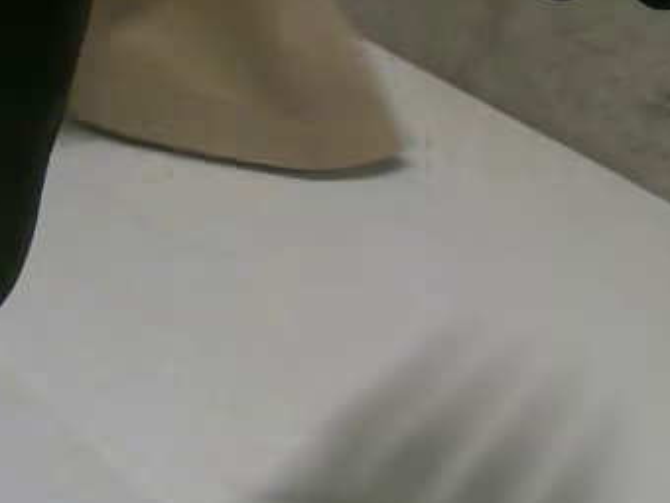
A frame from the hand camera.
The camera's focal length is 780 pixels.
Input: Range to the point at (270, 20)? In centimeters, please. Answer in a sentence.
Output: The distance between the lens and the point at (270, 20) is 43.9 cm.
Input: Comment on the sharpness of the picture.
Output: Blurry and low in detail.
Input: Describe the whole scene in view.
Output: A tan, smooth-looking item with a curved lower edge rests on a white surface near the top of the view. A grayish floor-like area shows beyond the surface at the upper right, and a dark shape runs along the left edge. A blurry gray shadow with finger-like streaks falls across the lower right.
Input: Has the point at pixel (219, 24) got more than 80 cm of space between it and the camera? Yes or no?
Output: No.
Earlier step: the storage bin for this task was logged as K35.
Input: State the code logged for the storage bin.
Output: The storage bin was logged as K35.
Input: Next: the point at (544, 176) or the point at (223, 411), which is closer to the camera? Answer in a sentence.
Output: The nearer to the camera, of the point at (544, 176) and the point at (223, 411), is the point at (223, 411).
